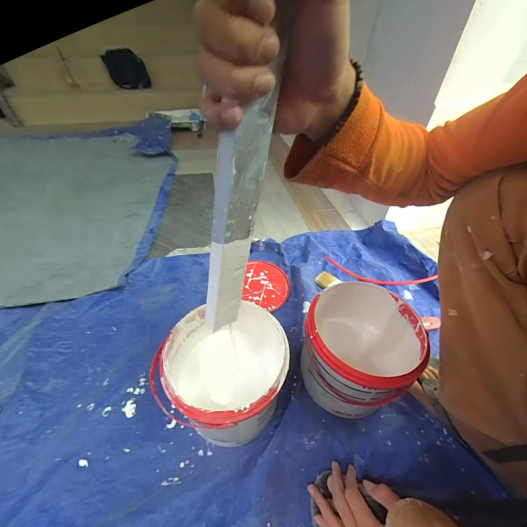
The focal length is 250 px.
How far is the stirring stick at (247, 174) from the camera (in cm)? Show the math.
Opposite edges: (281, 49), (230, 323)
Physical size ≈ 28.1 cm
Apparent size = √((281 - 230)² + (323 - 49)²) = 279 px
Distance = focal length × physical size / apparent size = 250 × 28.1 / 279 = 25.2 cm
